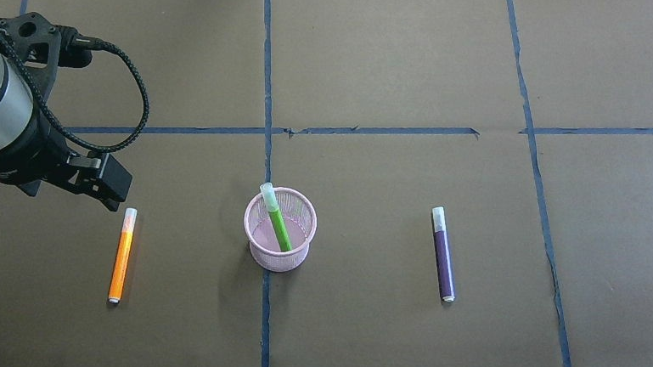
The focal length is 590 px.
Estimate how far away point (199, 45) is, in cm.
94.8
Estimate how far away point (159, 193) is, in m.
0.86
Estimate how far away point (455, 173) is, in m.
0.87
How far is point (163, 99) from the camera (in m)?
0.92
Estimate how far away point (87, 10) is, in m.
0.97
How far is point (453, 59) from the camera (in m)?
0.94
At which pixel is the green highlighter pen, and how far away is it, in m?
(267, 192), 0.756 m
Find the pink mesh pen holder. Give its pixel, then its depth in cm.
(298, 228), 83.2 cm
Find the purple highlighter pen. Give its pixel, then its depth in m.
(444, 260), 0.817 m
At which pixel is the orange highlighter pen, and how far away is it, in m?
(129, 220), 0.841 m
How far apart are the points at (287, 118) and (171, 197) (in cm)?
21.2
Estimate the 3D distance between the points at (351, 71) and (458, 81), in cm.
16.8
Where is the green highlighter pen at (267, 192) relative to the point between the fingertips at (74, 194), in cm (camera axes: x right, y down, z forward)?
20.1, -0.5, 13.1
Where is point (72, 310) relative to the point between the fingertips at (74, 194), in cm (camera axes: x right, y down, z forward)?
-6.2, 15.3, 17.2
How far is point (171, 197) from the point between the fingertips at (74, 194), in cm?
24.3
